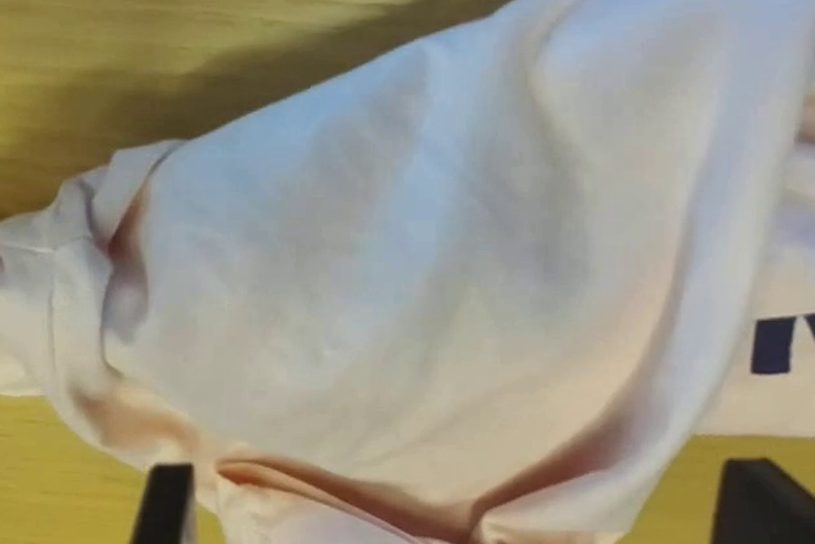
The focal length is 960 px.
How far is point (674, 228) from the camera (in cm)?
20.9
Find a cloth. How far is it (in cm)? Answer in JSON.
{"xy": [617, 230], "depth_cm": 21.2}
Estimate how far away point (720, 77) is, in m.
0.192
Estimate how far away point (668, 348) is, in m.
0.220
